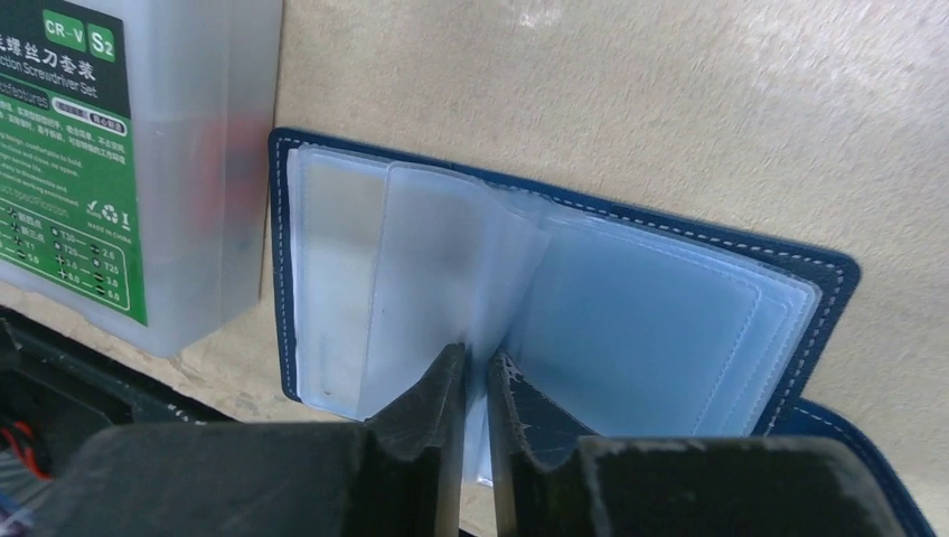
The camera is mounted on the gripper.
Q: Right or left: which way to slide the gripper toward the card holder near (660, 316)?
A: right
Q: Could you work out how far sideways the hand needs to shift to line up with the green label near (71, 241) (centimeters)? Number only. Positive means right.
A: -11.3
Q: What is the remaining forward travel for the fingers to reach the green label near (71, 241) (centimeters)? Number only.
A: 1.6
